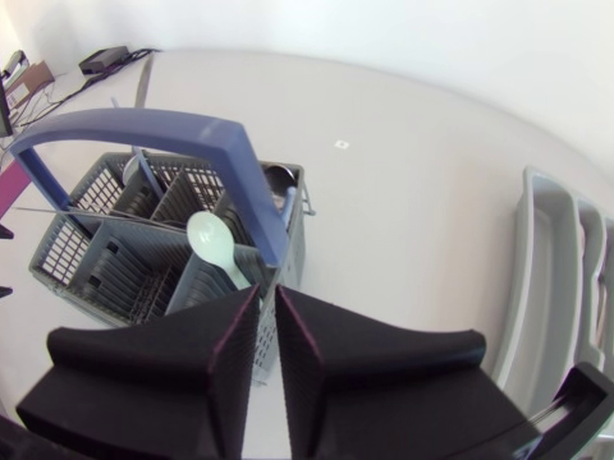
the spot at pixel (273, 63) vs the spot at pixel (311, 276) nearer: The spot at pixel (311, 276).
the spot at pixel (76, 180) distance from viewpoint: 0.404m.
3D dist the spot at pixel (76, 180) to the spot at pixel (39, 326): 0.282m.
range to the spot at pixel (39, 326): 0.251m.
viewer distance to the spot at pixel (393, 79): 0.509m.
the spot at pixel (357, 298) depth (from camera): 0.276m.
